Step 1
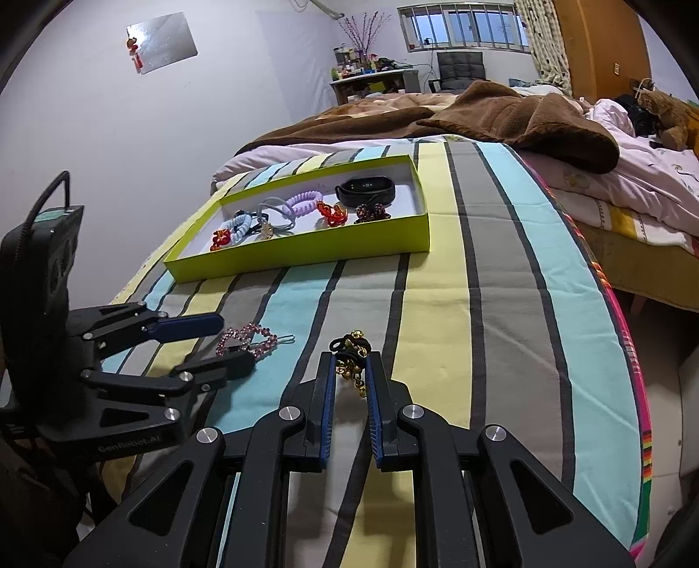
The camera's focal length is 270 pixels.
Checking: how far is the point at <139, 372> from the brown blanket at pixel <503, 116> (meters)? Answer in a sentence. The vector from the point at <139, 372> to the brown blanket at pixel <503, 116> has a length of 0.809 m.
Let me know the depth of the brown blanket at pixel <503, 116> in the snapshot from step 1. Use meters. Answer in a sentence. In camera coordinates, the brown blanket at pixel <503, 116> in the snapshot from step 1 has a depth of 0.464 m.
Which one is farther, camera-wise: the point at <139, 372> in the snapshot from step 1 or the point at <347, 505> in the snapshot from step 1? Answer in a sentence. Of the point at <139, 372> in the snapshot from step 1 and the point at <347, 505> in the snapshot from step 1, the one sitting further away is the point at <139, 372> in the snapshot from step 1.
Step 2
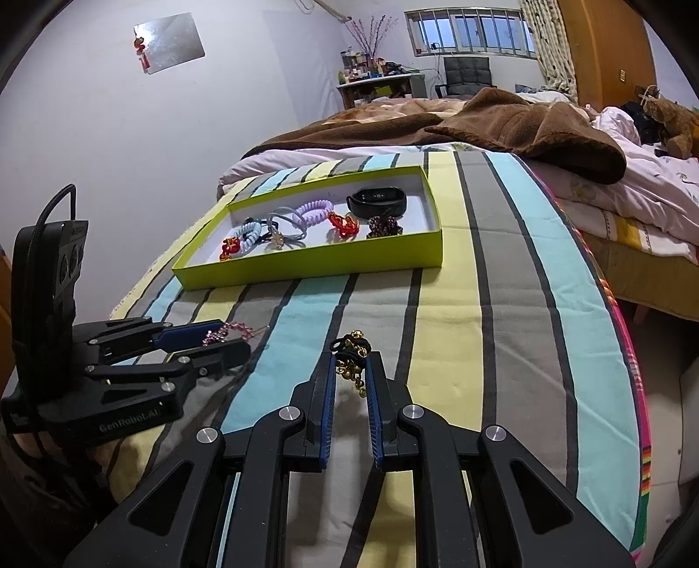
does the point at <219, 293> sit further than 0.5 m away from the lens Nope.
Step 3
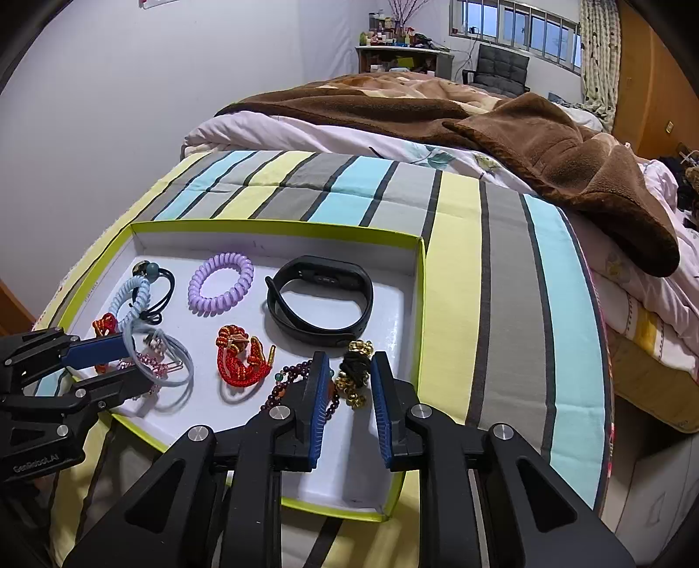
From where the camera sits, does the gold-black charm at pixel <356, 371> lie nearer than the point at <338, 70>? Yep.
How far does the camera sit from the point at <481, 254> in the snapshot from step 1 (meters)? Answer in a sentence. The range from the camera to the point at <481, 254> in the snapshot from step 1 is 0.186 m.
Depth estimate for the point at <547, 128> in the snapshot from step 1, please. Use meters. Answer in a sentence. Seen from the camera, the point at <547, 128> in the snapshot from step 1 lies at a depth of 0.333 m.
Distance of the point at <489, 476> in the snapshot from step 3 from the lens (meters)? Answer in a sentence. From where the picture was taken, the point at <489, 476> in the snapshot from step 3 is about 0.054 m away.
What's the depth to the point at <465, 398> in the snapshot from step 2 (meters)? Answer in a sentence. The estimated depth of the point at <465, 398> in the snapshot from step 2 from the camera is 0.127 m.
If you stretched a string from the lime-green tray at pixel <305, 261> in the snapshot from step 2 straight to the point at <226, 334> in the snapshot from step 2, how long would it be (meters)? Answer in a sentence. The actual distance between the lime-green tray at pixel <305, 261> in the snapshot from step 2 and the point at <226, 334> in the snapshot from step 2 is close to 0.085 m.
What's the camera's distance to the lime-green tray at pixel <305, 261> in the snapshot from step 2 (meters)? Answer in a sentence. The lime-green tray at pixel <305, 261> in the snapshot from step 2 lies at roughly 0.217 m from the camera.
